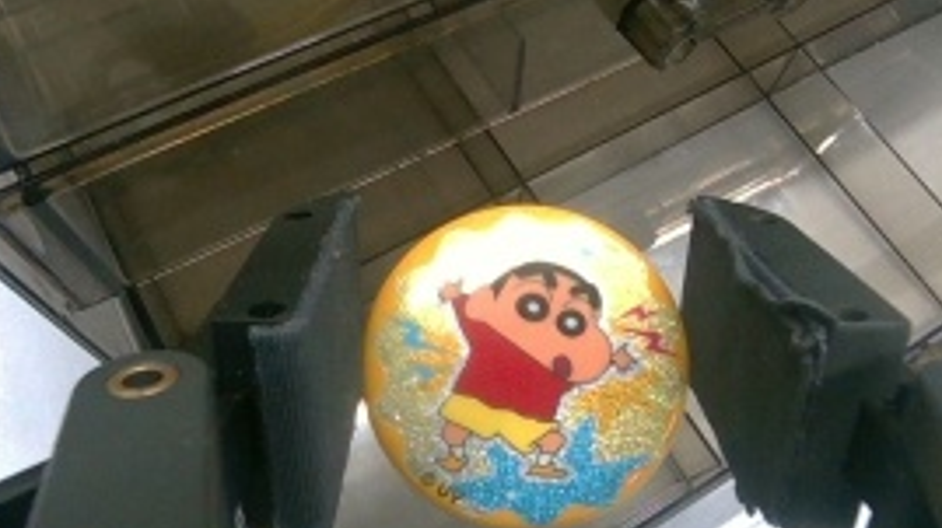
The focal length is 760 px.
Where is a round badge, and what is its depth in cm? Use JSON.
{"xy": [527, 354], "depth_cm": 9.0}
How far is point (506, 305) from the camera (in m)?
0.09
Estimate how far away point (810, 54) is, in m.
0.19
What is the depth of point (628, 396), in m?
0.09
